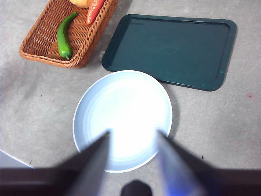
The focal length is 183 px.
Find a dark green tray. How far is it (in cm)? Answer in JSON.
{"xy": [171, 48], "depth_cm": 39.7}
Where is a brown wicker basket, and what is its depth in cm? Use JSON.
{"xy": [38, 40], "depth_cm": 48.2}
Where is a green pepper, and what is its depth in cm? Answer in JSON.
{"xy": [62, 38], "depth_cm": 45.5}
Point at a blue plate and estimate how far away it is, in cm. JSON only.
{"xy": [122, 118], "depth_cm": 37.2}
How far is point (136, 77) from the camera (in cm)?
38.3
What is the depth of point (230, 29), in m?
0.369
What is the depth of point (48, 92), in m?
0.458
